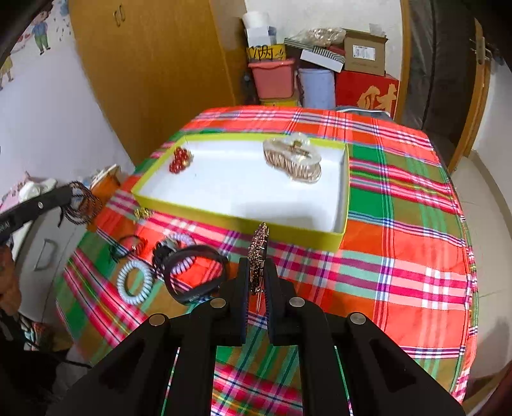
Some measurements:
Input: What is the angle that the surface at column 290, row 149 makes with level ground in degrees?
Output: 7
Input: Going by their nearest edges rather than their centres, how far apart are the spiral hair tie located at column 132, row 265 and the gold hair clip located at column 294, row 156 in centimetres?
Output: 20
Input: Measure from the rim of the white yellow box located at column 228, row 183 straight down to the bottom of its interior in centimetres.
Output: 3
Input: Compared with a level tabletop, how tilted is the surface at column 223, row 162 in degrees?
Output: 1
